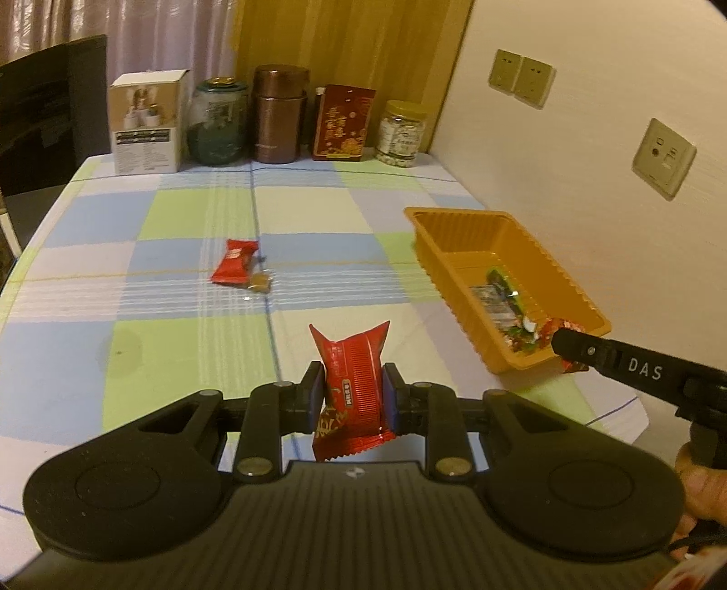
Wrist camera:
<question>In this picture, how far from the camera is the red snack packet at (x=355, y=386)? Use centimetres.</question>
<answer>~13.9 cm</answer>
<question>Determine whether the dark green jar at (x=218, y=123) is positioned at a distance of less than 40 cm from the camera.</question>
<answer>No</answer>
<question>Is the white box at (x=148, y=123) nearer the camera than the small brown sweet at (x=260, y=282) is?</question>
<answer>No</answer>
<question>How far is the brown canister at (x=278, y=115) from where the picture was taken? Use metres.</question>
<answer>~0.570 m</answer>
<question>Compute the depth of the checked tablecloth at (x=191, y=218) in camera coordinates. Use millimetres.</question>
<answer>~457 mm</answer>
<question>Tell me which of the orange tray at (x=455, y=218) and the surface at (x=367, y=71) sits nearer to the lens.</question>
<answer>The orange tray at (x=455, y=218)</answer>
